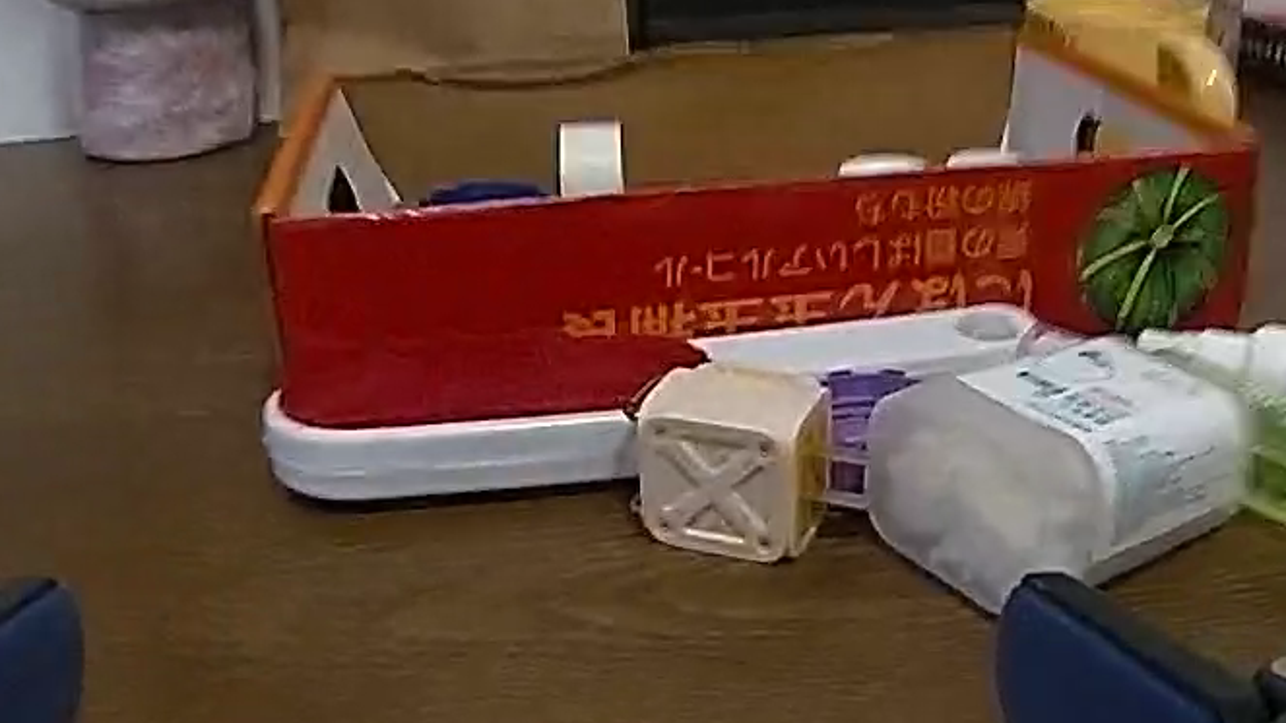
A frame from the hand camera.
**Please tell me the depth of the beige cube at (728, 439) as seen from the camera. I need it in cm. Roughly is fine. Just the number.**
36

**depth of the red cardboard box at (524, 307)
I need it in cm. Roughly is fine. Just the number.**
45

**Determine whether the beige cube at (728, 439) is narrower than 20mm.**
no

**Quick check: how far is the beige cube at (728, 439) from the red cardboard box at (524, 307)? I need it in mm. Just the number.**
108

